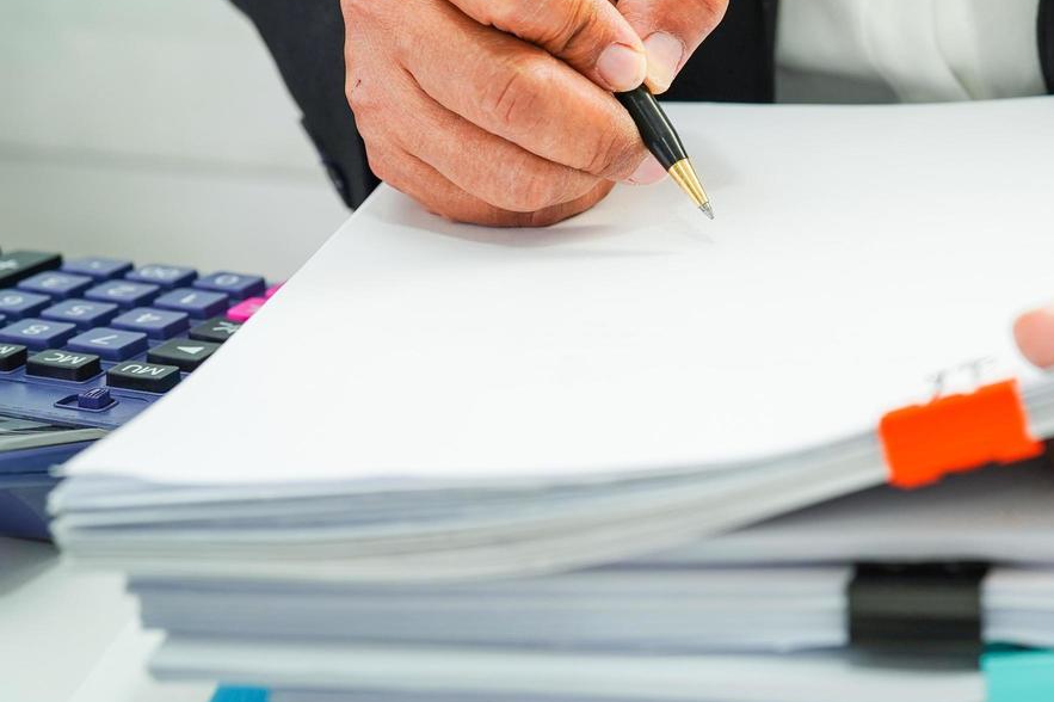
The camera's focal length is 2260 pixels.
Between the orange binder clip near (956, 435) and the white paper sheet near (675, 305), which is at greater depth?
The white paper sheet
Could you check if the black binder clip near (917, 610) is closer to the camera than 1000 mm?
Yes
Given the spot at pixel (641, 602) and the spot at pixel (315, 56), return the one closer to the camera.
The spot at pixel (641, 602)
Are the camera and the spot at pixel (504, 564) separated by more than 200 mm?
Yes
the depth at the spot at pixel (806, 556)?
460 mm
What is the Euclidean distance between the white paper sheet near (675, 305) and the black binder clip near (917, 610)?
131 mm
